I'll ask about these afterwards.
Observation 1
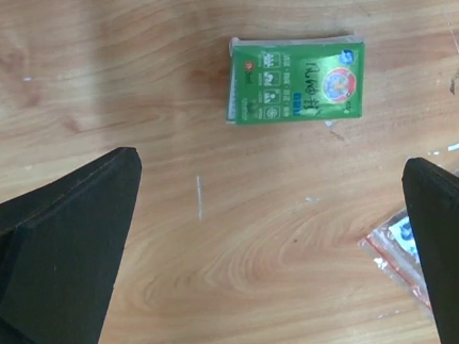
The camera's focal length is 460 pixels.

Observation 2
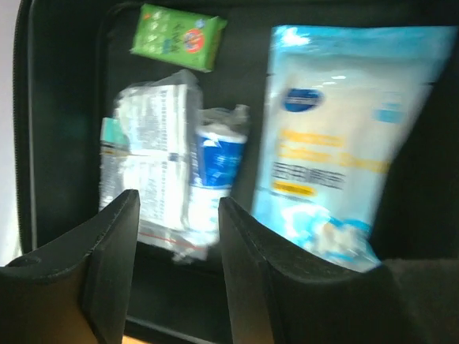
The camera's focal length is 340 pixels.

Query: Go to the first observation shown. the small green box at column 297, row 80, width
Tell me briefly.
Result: About 3.4 cm across.
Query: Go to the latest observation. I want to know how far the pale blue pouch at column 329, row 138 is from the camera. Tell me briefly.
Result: It's 21.0 cm away.
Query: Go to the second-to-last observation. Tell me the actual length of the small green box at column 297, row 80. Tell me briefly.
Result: About 5.8 cm.
